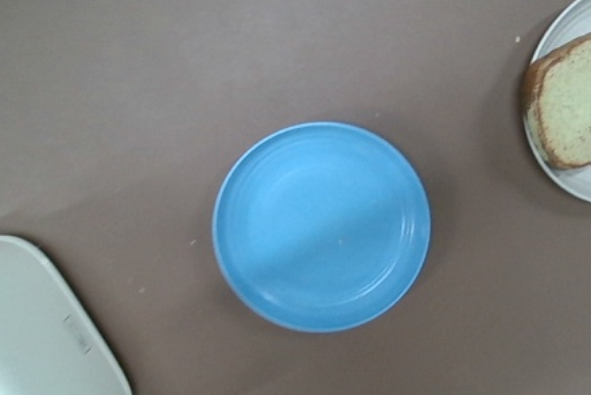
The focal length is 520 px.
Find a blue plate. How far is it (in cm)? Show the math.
Pixel: (321, 224)
Edges: (213, 227), (430, 227)
Span in the image = 430 − 213 = 217 px
True span ≈ 20.1 cm
Depth = focal length × true span ÷ span in the image = 520 × 20.1 ÷ 217 = 48.2 cm
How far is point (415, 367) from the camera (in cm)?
54.0
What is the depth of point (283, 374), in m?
0.54
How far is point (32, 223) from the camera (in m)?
0.50
